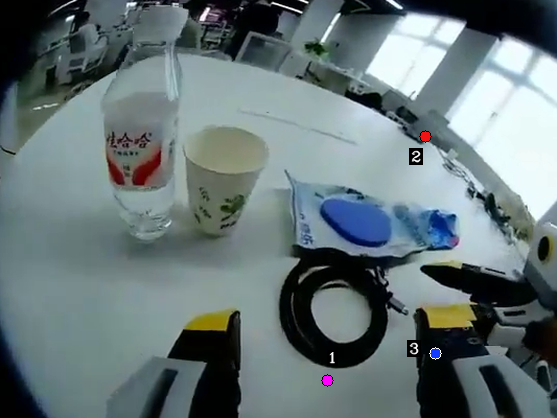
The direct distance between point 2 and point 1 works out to 2191 mm.
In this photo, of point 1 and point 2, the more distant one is point 2.
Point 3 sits 51 mm from the camera.
